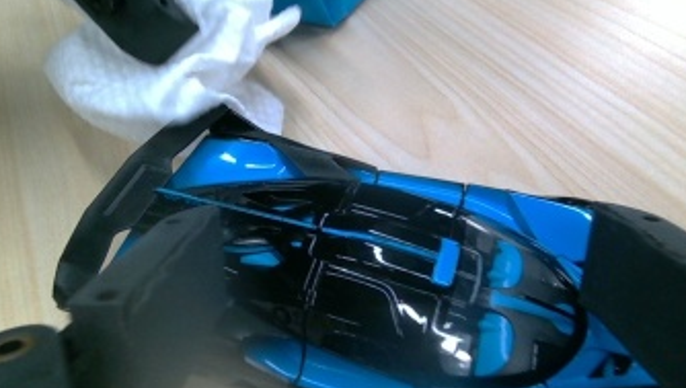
<question>quick q: the white wet wipe near (x=181, y=89) farther from cam than the spot at (x=378, y=124)?
A) No
B) Yes</question>
<answer>A)</answer>
<question>how much behind the spot at (x=341, y=157) is the spot at (x=54, y=40)
A) 2.9 in
B) 4.2 in</question>
<answer>B)</answer>
<question>Given the spot at (x=165, y=214) and the spot at (x=138, y=128), return the one farther from the camera.
A) the spot at (x=138, y=128)
B) the spot at (x=165, y=214)</question>
<answer>A)</answer>
<question>Which of the spot at (x=185, y=222) and the spot at (x=165, y=46) is at the front, depth-wise?
A) the spot at (x=185, y=222)
B) the spot at (x=165, y=46)</question>
<answer>A)</answer>
<question>Give an estimate of the distance between the white wet wipe near (x=181, y=89) and the spot at (x=185, y=222).
A) 2.5 in
B) 8.9 in
C) 4.7 in
D) 1.3 in</question>
<answer>A)</answer>
